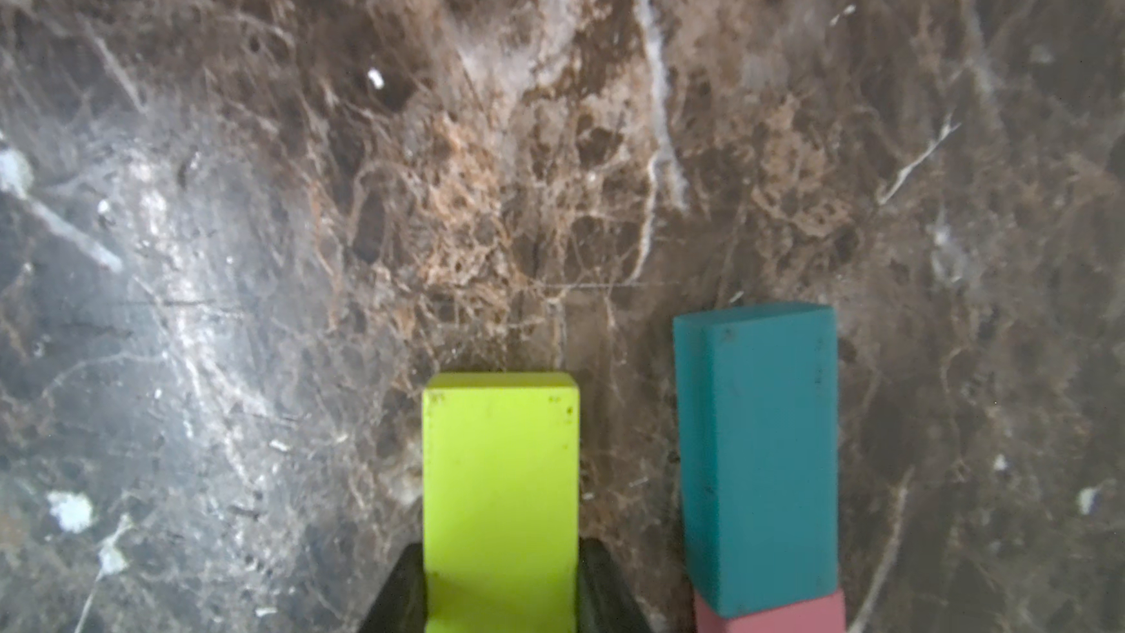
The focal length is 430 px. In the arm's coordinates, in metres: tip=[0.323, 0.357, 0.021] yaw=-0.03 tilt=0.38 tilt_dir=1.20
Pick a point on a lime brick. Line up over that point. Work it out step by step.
Lime brick: at (499, 462)
Going straight down, the gripper lands at: (506, 564)
Error right in the image ≈ -0.004 m
Error up in the image ≈ 0.027 m
Image right, in the arm's axes = (cos(yaw), sin(yaw)) = (cos(-0.03), sin(-0.03)) = (1.000, -0.030)
Image up, in the arm's axes = (-sin(yaw), cos(yaw)) = (0.030, 1.000)
Move = error right × image right + error up × image up = -0.004 × (1.000, -0.030) + 0.027 × (0.030, 1.000) = (-0.003, 0.027) m
New position = tip + move = (0.323, 0.357) + (-0.003, 0.027) = (0.320, 0.384) m
Distance to move = √((-0.003)² + 0.027²) = 0.027 m
Already lined up (within 0.02 m)? 0.027 ≥ 0.02, so no
